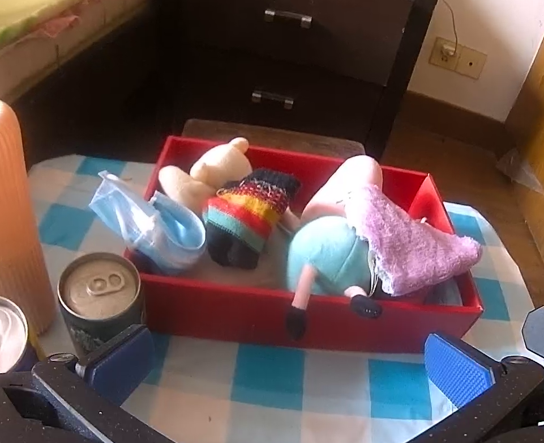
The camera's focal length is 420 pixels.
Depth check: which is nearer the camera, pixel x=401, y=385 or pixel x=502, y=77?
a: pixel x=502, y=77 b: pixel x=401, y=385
b

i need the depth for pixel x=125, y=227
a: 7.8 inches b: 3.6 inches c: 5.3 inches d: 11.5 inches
d

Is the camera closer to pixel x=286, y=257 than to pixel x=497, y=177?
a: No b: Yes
b

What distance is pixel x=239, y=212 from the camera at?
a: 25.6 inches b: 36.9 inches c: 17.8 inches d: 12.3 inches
d

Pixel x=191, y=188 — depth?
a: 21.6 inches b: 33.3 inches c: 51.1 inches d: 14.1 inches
d

